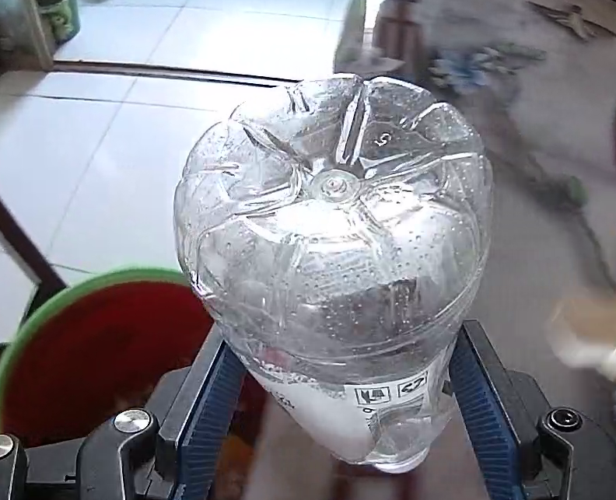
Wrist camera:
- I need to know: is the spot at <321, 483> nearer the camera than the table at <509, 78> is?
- yes
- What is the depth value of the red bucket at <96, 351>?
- 40.0 centimetres
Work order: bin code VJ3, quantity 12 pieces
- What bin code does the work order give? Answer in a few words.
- VJ3
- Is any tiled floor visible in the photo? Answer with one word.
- Yes
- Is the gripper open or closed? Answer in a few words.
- Closed around a bottle
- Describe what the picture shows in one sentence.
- A gripper holds a clear plastic bottle with its base toward the camera, with a red container with a green rim on the left, pale floor tiles behind it and a flower-patterned surface on the right.
